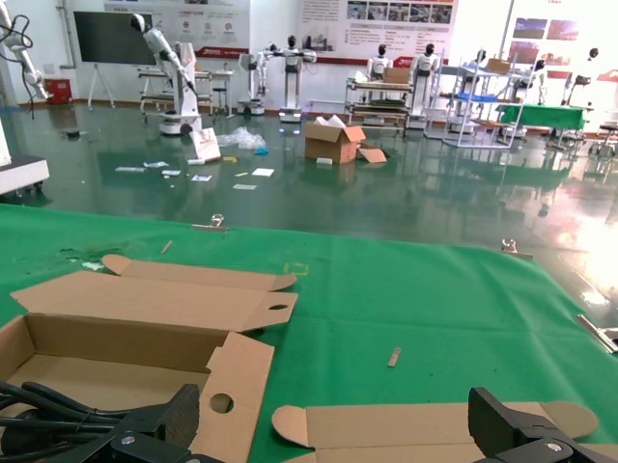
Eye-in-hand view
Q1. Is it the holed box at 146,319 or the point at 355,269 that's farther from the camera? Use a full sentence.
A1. Of the holed box at 146,319 and the point at 355,269, the one with the larger depth is the point at 355,269.

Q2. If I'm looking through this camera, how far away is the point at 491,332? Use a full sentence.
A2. From the viewpoint of this photo, the point at 491,332 is 0.50 m away.

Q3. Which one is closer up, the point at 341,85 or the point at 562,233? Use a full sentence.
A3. Of the point at 341,85 and the point at 562,233, nearest the camera position is the point at 562,233.

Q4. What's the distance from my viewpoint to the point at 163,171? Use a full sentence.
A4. The distance between the lens and the point at 163,171 is 3.51 m.

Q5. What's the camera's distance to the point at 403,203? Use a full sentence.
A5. The distance between the lens and the point at 403,203 is 3.14 m.

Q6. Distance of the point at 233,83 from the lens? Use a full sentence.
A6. Along the camera's viewing axis, the point at 233,83 is 5.66 m out.

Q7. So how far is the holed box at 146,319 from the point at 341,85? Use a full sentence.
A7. The distance separating the holed box at 146,319 and the point at 341,85 is roughly 5.69 m.

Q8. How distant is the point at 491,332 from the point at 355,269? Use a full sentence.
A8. The real-world distance between the point at 355,269 and the point at 491,332 is approximately 0.22 m.

